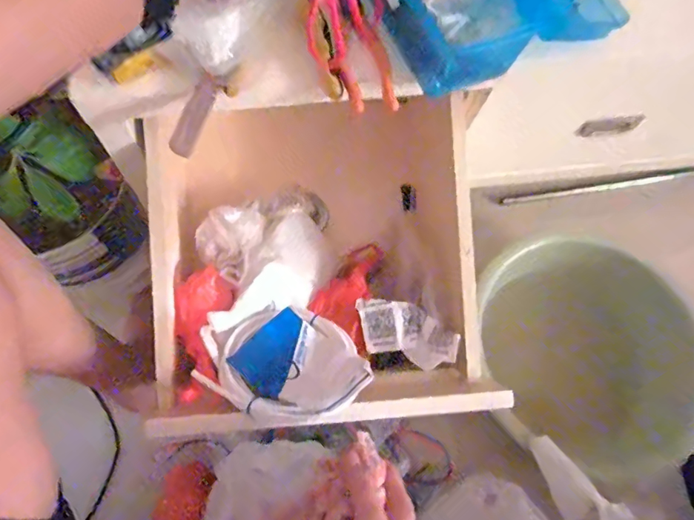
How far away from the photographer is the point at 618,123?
652 mm

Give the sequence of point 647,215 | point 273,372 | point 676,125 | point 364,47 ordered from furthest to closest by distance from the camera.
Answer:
point 647,215
point 676,125
point 273,372
point 364,47

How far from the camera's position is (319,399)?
469mm

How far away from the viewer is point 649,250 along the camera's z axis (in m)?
0.91

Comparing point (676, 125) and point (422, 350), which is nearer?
point (422, 350)

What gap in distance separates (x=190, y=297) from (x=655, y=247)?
83.8 cm

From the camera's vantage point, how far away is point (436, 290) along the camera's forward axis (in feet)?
1.85

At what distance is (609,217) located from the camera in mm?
965

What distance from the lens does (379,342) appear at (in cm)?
55.9

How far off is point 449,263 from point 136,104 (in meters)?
0.38

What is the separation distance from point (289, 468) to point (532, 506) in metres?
0.33

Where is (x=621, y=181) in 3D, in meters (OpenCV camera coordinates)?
(0.470, -0.134, 0.847)

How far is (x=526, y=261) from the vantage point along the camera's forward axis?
2.537ft

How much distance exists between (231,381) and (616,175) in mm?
693

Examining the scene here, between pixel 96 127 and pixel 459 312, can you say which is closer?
pixel 96 127

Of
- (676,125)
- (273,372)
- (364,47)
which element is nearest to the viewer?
(364,47)

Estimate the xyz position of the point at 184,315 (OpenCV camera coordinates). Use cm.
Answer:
(-19.1, 6.5, 53.7)

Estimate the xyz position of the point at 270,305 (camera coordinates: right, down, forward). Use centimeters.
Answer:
(-9.4, 5.5, 56.3)

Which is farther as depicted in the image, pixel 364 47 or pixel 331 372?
pixel 331 372

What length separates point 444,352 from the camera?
0.53 m

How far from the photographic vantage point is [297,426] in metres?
0.45

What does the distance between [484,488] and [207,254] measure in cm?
45.4

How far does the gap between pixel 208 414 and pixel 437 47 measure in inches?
16.80
